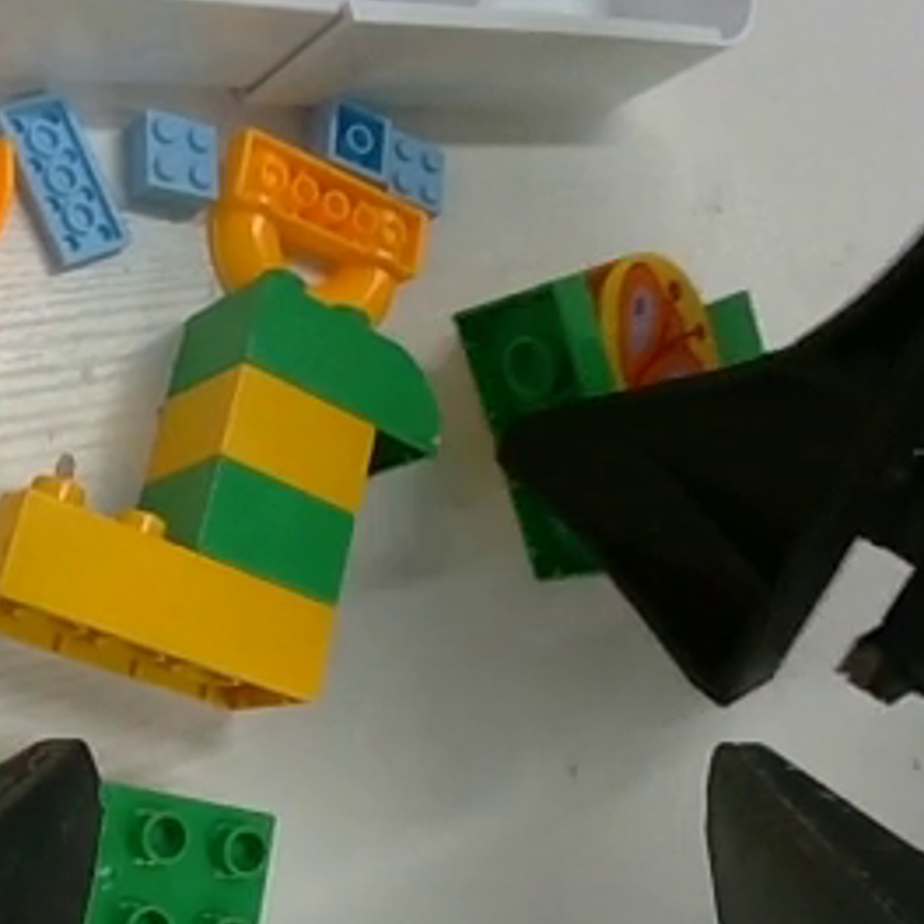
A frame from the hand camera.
Input: To move the green brick at (222, 505) onto the spot where the green lego at (267, 323) is, which way and how far in camera left/right, up/down and forward/back?
Output: right: 0.7 cm, up: 3.5 cm, forward: 1.0 cm
Input: With the gripper camera view in mind, would the green brick at (222, 505) be narrower than 0.79 cm?
Output: nope
